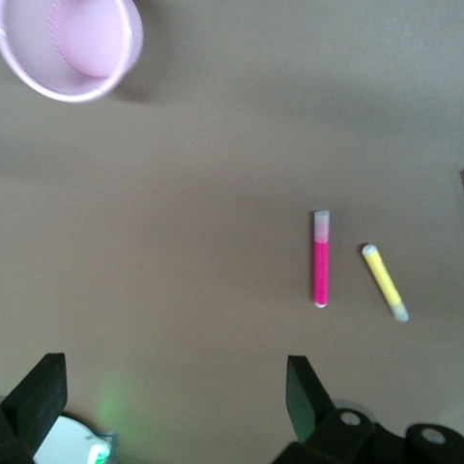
gripper advance needed to reach the pink cup (cm): 18.8
hand lateral shift for the pink cup (cm): 10.4 to the left
fingertip-to-pink marker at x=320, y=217 distance (cm): 30.5
Own-frame vertical gripper shift toward the pink cup: up
